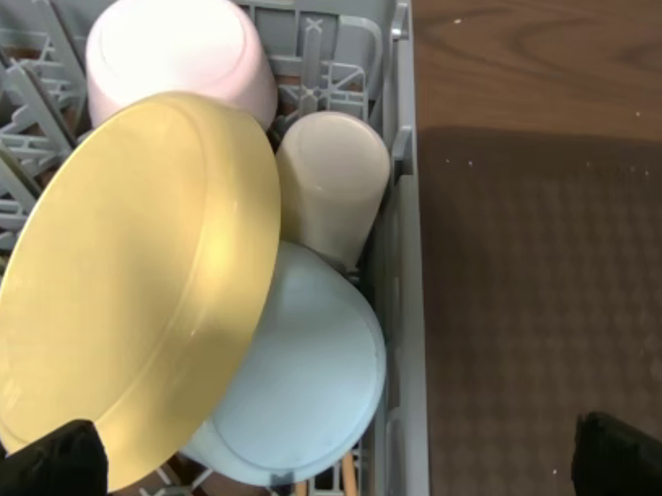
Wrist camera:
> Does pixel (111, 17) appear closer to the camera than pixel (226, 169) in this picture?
No.
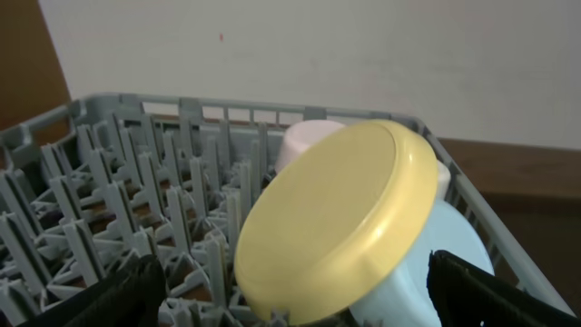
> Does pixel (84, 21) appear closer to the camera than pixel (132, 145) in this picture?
No.
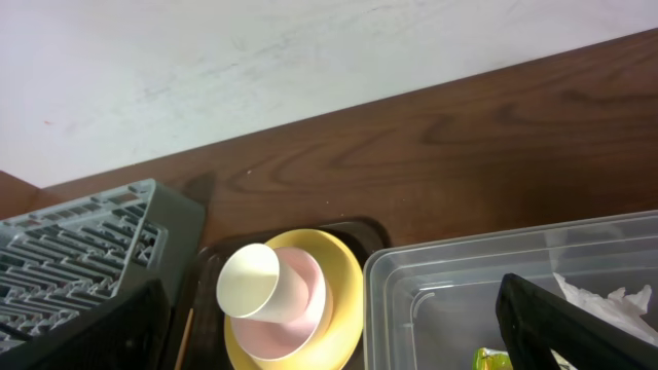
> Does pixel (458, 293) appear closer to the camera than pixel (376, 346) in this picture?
No.
